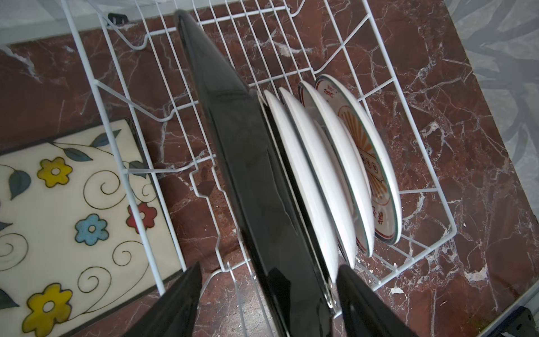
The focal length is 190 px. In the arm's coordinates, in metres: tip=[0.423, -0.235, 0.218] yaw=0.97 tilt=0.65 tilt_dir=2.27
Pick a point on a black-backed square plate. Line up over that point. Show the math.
Black-backed square plate: pixel (248, 160)
Spot straight below the gripper: (267, 277)
Gap right in the image: about -0.012 m
Gap up in the image: about 0.053 m
Image right, in the arm's axes = (cos(yaw), sin(yaw)) = (cos(0.97), sin(0.97)) = (0.565, 0.825)
Image up, in the arm's axes = (-sin(yaw), cos(yaw)) = (-0.825, 0.565)
Move = gap right * image right + gap up * image up = -0.012 * (0.565, 0.825) + 0.053 * (-0.825, 0.565) = (-0.051, 0.020) m
Goal = tip + move = (0.423, -0.235) + (-0.051, 0.020) = (0.372, -0.215) m
Length of the move = sqrt((-0.051)^2 + 0.020^2) = 0.055 m
Lined up already (within 0.02 m)? 0.055 >= 0.02, so no
